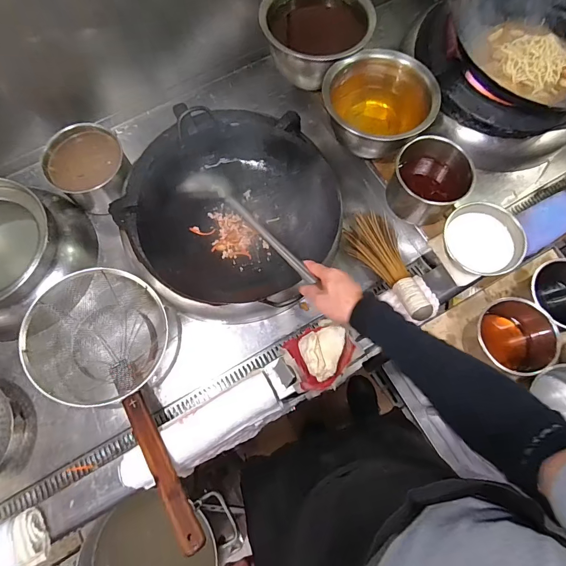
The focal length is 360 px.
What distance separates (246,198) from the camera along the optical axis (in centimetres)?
88.7

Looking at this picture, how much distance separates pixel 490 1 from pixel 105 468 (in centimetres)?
144.0

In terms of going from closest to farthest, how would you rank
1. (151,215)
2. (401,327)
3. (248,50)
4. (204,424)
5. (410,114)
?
(401,327) → (204,424) → (151,215) → (410,114) → (248,50)

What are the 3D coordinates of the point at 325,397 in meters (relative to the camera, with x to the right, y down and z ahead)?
(0.180, 0.492, 1.532)

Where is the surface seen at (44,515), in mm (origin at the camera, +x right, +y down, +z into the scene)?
(-460, 449, 692)

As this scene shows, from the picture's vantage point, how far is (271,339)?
0.866 meters

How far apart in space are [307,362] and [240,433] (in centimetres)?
21.3

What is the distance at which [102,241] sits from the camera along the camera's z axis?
37.23 inches

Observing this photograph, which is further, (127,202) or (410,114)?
(410,114)

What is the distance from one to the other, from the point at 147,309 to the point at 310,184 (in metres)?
0.479

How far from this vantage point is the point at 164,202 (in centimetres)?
81.9

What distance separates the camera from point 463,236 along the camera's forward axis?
772 millimetres

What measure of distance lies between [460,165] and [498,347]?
1.387 ft

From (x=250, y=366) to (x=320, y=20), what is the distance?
3.008 feet

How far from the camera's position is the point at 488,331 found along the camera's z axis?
2.711ft

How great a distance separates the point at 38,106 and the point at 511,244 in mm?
1260

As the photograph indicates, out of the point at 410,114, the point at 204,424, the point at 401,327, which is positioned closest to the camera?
the point at 401,327

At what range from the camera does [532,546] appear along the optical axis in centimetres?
25.2

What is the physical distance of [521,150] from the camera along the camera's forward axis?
94.5cm

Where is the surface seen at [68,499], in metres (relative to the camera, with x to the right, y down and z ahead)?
(-0.424, 0.427, 0.709)

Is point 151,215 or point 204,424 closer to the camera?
point 204,424

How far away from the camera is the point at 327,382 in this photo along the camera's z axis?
74.6 centimetres

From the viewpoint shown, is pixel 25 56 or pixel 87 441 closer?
pixel 87 441
